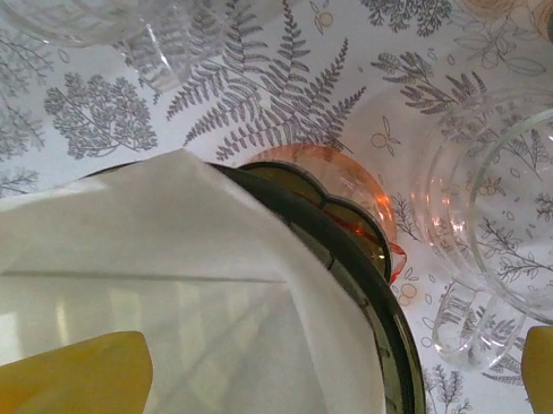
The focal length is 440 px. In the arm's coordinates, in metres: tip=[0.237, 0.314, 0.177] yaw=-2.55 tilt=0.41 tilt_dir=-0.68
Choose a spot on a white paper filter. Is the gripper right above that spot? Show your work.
White paper filter: pixel (96, 264)
Going straight down, the gripper lands at: (367, 231)
Error right in the image ≈ -0.057 m
Error up in the image ≈ 0.016 m, after correcting for the viewing angle (in raw pixels, the point is below the landing spot)
Image right, in the arm's axes = (cos(yaw), sin(yaw)) = (cos(-2.55), sin(-2.55)) = (-0.830, -0.558)
Image up, in the arm's axes = (-sin(yaw), cos(yaw)) = (0.558, -0.830)
Move = error right · image right + error up · image up = -0.057 · (-0.830, -0.558) + 0.016 · (0.558, -0.830) = (0.056, 0.019) m
Target = tip + move = (0.237, 0.314) + (0.056, 0.019) = (0.293, 0.333) m
Length of the move = √(0.056² + 0.019²) = 0.059 m
Lined up (within 0.02 m)? 0.059 ≥ 0.02, so no
